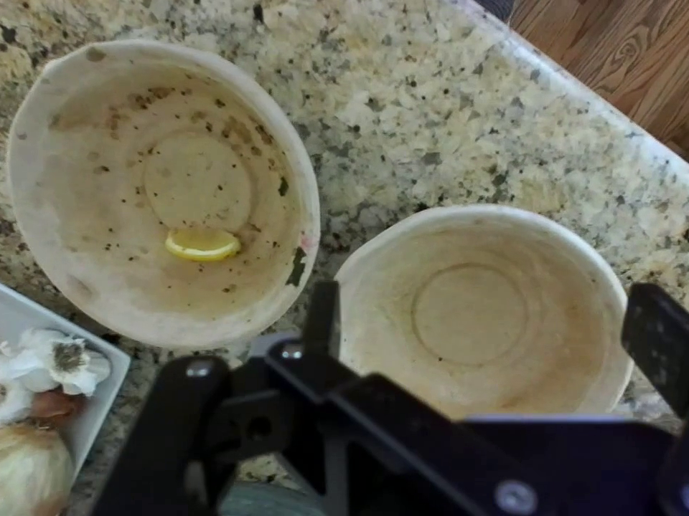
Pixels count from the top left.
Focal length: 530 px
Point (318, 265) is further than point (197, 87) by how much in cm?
5.5 centimetres.

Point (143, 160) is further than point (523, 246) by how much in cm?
5.5 centimetres.

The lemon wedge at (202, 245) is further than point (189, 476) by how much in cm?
32.5 centimetres.

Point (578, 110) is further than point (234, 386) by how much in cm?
22.9 centimetres.

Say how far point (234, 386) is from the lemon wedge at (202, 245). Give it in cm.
30.9 centimetres.

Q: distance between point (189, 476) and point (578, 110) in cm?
34.3 centimetres.

